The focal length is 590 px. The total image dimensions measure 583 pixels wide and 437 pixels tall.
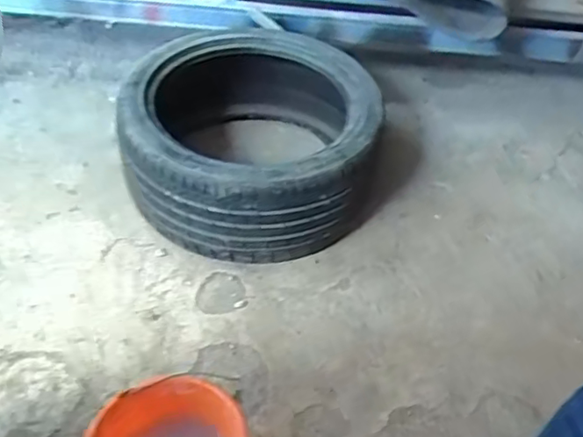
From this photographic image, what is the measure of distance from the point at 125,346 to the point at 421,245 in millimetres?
742

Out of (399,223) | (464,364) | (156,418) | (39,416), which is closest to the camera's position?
(156,418)

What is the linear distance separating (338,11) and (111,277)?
880 millimetres

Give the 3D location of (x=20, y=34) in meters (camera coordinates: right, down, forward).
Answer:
(-0.795, -0.540, 1.743)

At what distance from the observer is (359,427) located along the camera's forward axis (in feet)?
3.66

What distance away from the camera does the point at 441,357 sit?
48.22 inches

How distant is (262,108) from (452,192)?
1.886ft

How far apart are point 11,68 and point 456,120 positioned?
131.5 cm

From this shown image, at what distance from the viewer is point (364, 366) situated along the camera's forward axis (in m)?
1.21

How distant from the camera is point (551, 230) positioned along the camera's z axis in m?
1.41

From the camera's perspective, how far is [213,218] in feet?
4.04

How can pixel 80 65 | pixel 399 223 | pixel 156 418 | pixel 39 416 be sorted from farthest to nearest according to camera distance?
1. pixel 80 65
2. pixel 399 223
3. pixel 39 416
4. pixel 156 418

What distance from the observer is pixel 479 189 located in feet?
5.12

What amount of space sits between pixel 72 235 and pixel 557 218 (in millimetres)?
1155

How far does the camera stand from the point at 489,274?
133.2 cm

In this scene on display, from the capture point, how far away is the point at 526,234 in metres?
1.42

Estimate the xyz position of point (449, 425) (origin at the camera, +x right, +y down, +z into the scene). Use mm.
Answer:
(299, 393, 1128)

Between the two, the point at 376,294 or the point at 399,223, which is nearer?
the point at 376,294

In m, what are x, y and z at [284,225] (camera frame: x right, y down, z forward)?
(-0.016, 0.016, 1.257)

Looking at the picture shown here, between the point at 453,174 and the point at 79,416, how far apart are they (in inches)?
41.81

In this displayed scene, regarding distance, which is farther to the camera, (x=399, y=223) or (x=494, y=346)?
(x=399, y=223)

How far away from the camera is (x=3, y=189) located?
1.55m
